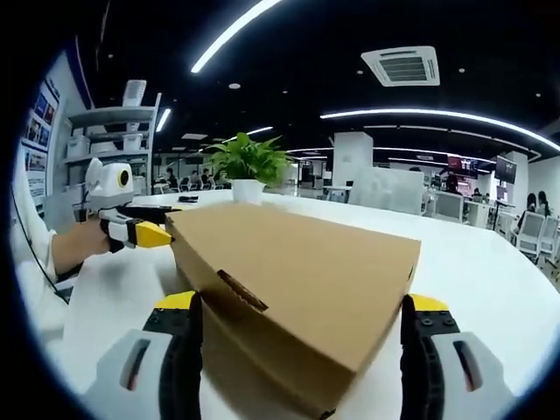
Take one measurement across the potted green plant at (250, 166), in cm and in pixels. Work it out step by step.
True size ≈ 24.9 cm
Edges: (229, 178), (279, 150)
Apparent size = √((279 − 229)² + (178 − 150)²) = 57 px
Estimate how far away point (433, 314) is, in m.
0.066
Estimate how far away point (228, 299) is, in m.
0.090
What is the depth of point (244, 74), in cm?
237.9
